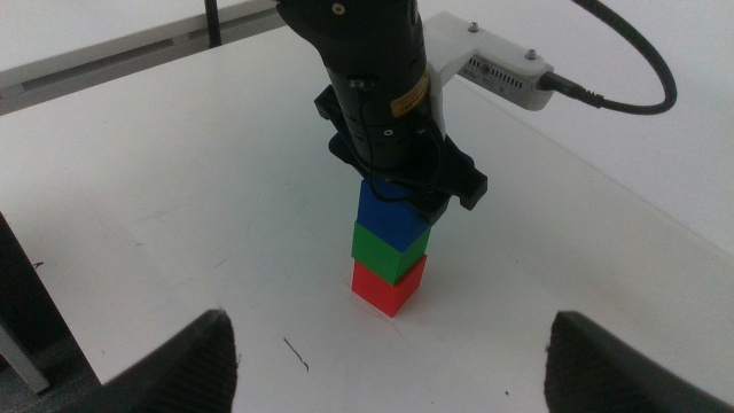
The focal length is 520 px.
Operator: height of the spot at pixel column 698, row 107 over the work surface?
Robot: 13.4 cm
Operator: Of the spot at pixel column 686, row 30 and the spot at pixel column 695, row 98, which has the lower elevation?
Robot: The spot at pixel column 695, row 98
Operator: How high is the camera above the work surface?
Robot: 42.6 cm
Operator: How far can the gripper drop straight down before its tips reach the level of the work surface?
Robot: 31.9 cm
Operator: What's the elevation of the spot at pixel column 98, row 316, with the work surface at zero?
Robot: 0.0 cm
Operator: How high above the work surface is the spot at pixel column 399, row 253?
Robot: 9.2 cm
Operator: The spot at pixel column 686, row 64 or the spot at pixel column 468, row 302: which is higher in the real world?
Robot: The spot at pixel column 686, row 64
